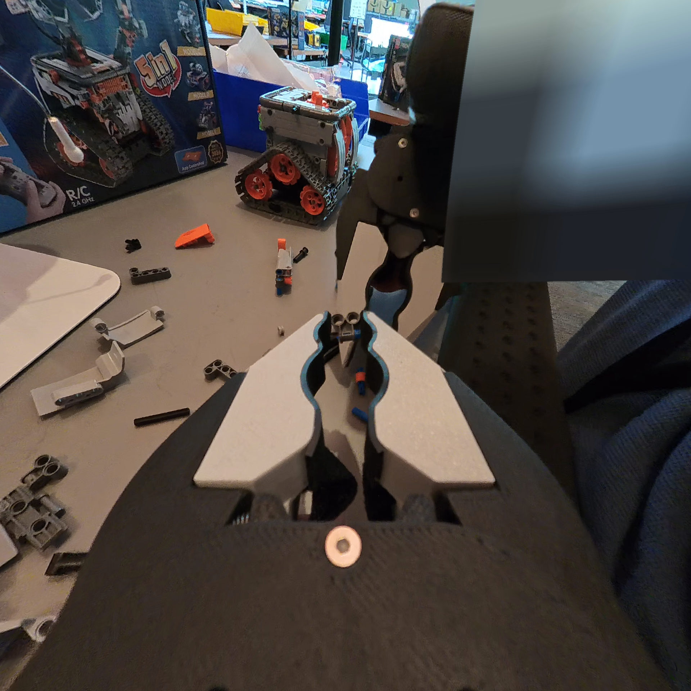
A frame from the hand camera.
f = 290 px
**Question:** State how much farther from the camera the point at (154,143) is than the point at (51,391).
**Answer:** about 18.0 cm

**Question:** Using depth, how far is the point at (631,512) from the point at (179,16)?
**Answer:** about 61.4 cm

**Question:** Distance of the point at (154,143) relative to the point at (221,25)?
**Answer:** about 264.1 cm

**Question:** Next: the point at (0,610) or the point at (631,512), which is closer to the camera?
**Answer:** the point at (0,610)

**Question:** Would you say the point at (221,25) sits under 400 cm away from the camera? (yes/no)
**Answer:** yes

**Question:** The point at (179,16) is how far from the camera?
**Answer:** about 33.8 cm

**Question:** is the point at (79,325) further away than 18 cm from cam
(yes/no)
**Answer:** yes

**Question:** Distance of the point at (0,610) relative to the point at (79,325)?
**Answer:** about 17.8 cm

